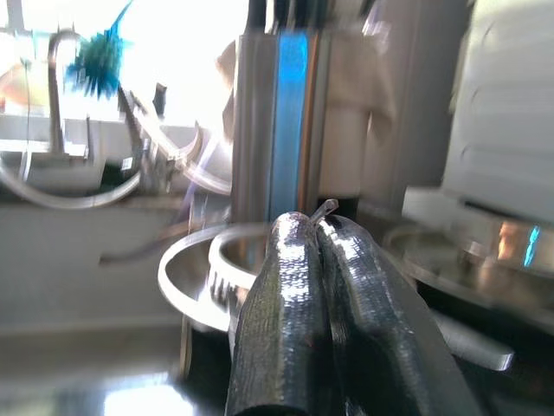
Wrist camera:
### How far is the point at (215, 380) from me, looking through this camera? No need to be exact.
Approx. 7 in.

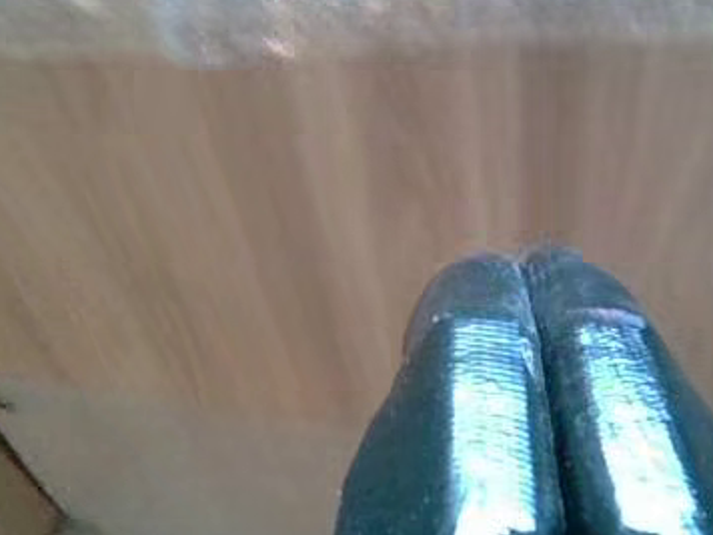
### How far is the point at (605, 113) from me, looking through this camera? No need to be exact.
Approx. 13 in.

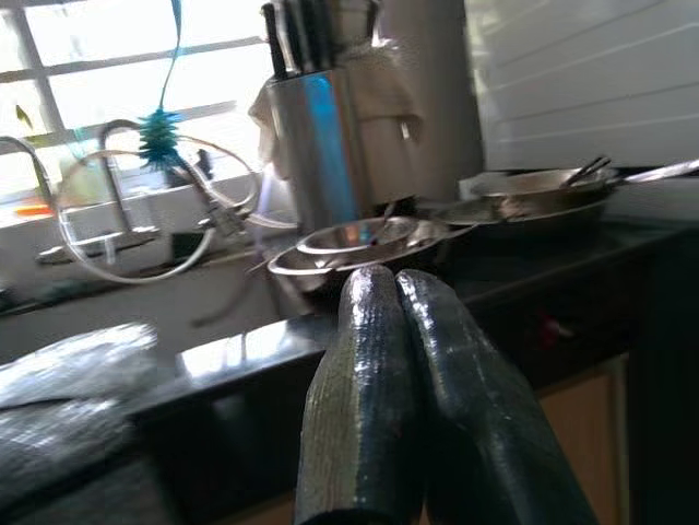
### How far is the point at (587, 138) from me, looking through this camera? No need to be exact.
Approx. 22 in.

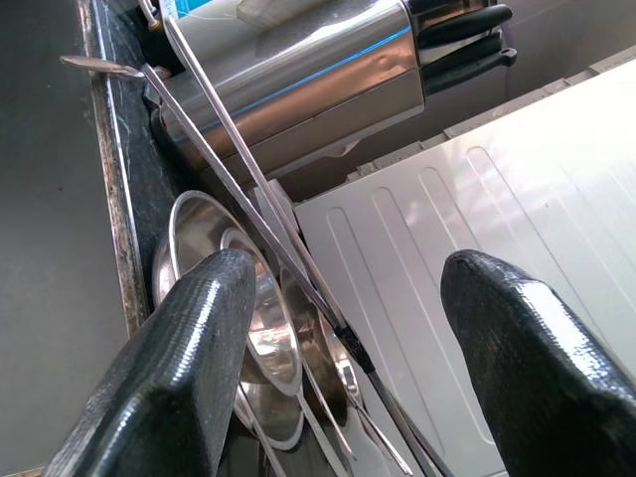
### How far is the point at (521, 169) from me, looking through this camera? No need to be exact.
Approx. 26 in.

